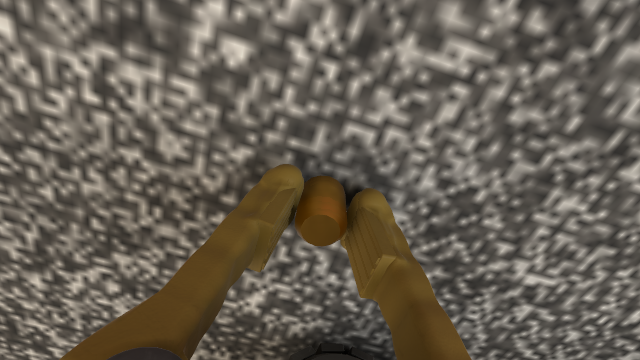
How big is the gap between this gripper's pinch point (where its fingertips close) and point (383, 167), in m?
0.033

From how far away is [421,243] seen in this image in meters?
0.156

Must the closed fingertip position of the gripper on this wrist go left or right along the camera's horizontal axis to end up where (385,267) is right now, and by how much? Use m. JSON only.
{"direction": "right", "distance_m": 0.021}

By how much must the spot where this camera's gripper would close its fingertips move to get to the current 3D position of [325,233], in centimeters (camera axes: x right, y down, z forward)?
(0.1, 1.0, -1.5)

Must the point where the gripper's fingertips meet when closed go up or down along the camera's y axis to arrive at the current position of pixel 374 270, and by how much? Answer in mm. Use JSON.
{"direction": "down", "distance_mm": 20}

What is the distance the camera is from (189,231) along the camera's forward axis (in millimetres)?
158

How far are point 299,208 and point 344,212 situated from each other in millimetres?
19

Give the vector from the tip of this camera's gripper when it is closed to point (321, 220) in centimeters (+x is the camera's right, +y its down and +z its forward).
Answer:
(-0.1, 0.5, -1.8)

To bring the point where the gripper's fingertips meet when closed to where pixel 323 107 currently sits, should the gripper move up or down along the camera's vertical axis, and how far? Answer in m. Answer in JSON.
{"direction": "up", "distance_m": 0.042}

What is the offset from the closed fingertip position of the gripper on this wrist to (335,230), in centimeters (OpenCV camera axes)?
(0.5, 0.9, -1.6)

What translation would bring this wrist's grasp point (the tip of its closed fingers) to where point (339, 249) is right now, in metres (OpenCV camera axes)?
(0.009, 0.026, 0.025)

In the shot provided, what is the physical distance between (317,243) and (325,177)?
3.2cm

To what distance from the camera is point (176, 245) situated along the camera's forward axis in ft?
0.533

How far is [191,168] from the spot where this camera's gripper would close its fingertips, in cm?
6.4

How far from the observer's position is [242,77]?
120 mm

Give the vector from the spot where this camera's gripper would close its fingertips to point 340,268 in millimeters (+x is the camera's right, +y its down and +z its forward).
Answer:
(10, 38, 31)

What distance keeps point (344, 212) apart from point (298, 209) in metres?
0.019

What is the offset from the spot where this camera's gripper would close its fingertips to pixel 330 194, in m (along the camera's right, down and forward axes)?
(0.003, -0.005, -0.010)

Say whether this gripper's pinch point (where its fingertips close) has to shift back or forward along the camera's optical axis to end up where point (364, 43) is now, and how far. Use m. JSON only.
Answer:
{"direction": "back", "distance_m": 0.022}

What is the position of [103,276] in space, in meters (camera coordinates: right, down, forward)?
(-0.127, 0.057, 0.175)
